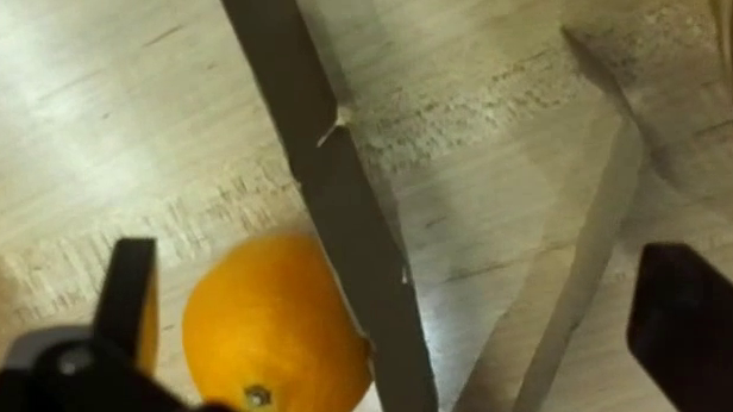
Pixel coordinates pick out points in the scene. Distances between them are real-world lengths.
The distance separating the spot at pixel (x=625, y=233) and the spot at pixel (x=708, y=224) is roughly 0.02 m.
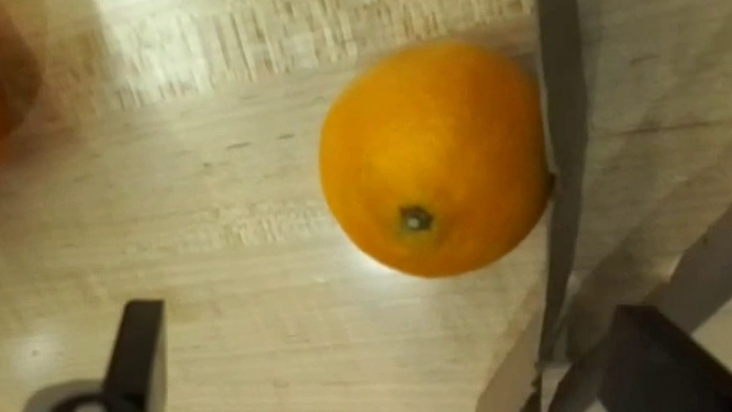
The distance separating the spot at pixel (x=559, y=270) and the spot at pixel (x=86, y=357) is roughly 0.19 m.
